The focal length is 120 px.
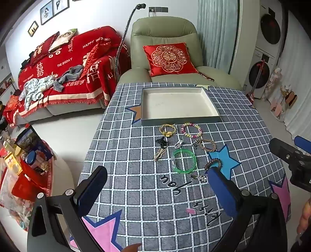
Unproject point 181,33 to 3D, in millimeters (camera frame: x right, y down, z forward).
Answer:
(265, -1063, 937)

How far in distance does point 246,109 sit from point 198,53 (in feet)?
3.065

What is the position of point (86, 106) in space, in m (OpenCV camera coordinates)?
(-0.734, -0.268, 1.082)

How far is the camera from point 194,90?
0.541 m

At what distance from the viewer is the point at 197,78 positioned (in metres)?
0.839

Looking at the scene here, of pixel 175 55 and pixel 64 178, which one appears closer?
pixel 64 178

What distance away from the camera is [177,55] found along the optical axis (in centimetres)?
90.1

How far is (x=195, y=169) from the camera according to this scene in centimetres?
31.2

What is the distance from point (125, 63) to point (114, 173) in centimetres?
140.4

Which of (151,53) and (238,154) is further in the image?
(151,53)

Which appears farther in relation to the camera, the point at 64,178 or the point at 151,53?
the point at 151,53

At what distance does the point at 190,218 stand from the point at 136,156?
0.229 m

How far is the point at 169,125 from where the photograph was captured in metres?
0.410

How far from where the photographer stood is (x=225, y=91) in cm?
57.5

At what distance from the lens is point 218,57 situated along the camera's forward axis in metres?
0.948

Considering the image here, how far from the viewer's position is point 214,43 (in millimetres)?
890

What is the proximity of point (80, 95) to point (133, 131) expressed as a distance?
907 mm
